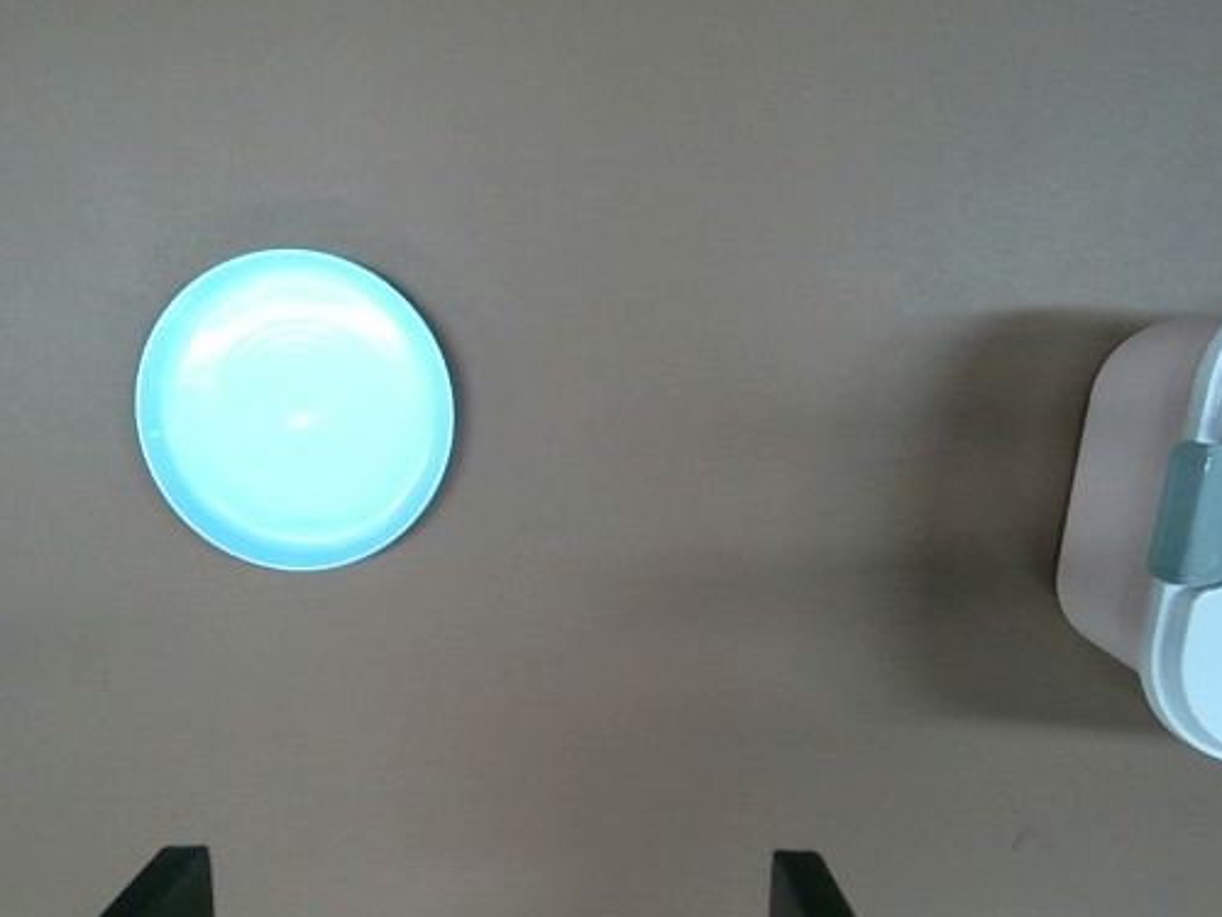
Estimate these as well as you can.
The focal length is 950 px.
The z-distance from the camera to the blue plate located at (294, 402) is 22 in.
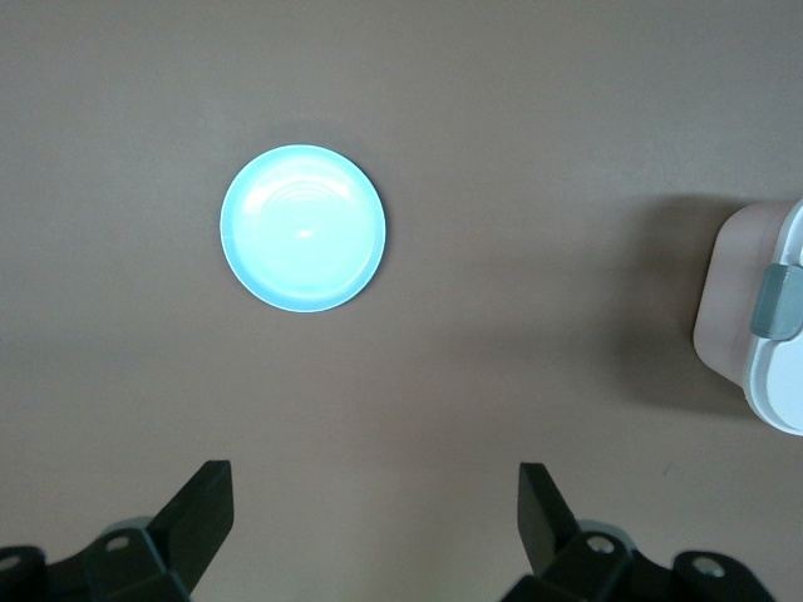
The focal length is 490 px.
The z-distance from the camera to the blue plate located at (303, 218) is 22 in.
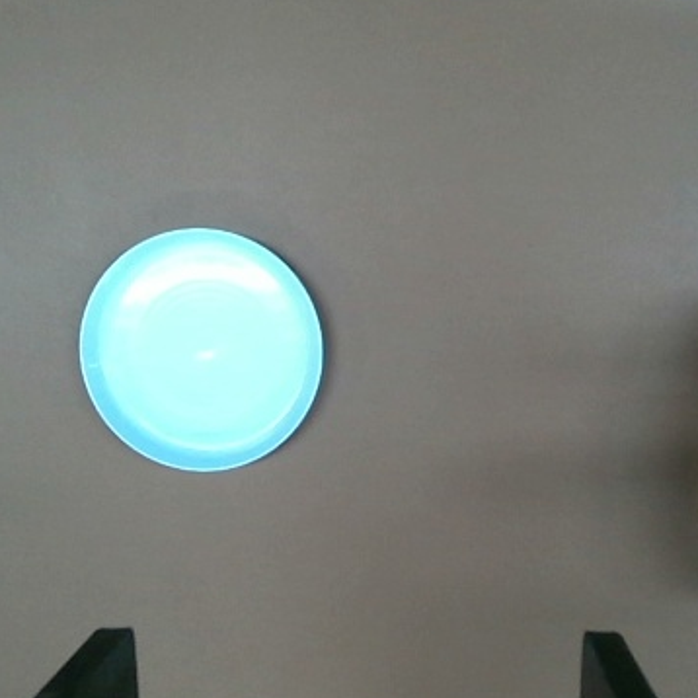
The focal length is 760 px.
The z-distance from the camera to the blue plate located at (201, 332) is 23 in.
